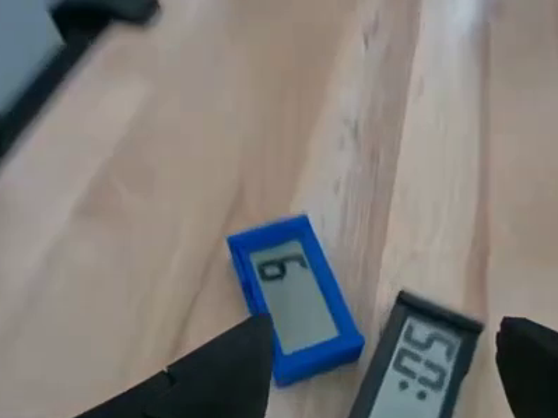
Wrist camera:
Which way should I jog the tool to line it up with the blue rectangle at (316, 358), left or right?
I'm going with left.
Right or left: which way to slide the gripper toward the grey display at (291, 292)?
Confirmed: left.
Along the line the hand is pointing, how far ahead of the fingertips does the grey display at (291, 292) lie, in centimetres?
5.9 centimetres.
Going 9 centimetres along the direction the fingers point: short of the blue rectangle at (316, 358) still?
no
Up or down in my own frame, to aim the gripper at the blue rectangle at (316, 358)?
Move the gripper down.
